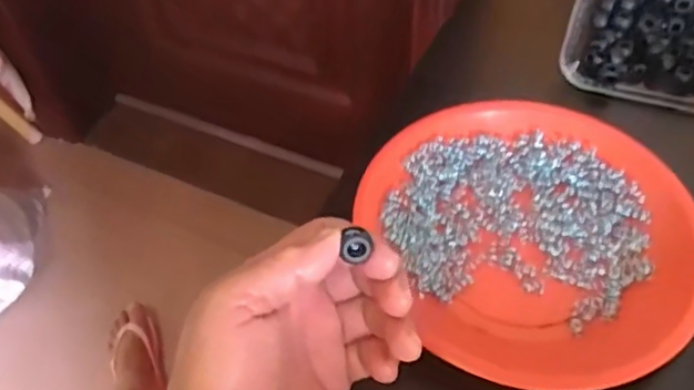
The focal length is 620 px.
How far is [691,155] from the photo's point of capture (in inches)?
17.94

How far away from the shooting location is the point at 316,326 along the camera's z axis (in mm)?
278

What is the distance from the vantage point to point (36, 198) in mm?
1300

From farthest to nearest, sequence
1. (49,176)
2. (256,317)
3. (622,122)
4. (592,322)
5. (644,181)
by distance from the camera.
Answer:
(49,176)
(622,122)
(644,181)
(592,322)
(256,317)

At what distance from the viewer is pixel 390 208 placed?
14.96 inches

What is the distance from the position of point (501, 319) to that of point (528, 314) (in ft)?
0.053

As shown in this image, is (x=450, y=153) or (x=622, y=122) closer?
(x=450, y=153)

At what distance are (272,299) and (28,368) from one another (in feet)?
4.294

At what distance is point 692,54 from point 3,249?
1137 millimetres

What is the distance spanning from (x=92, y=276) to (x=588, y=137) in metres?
1.255

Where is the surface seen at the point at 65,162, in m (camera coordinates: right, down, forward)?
(-0.718, -0.083, 1.542)

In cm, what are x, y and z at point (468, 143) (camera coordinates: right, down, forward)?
(8.1, -3.5, 41.8)

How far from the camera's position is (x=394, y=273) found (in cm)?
26.4

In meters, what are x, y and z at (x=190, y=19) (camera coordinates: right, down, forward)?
(-0.303, -0.339, 1.173)

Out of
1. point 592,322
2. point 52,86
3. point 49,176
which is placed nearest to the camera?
point 592,322

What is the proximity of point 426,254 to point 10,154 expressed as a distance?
1.443 meters

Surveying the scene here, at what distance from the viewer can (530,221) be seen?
0.390m

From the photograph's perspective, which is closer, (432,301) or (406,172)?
(432,301)

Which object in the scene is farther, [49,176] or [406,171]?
[49,176]

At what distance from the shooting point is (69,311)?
4.480ft

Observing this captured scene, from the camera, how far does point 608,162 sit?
0.402 metres

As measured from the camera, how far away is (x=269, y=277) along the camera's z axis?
0.243 metres

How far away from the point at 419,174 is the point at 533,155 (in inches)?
3.07
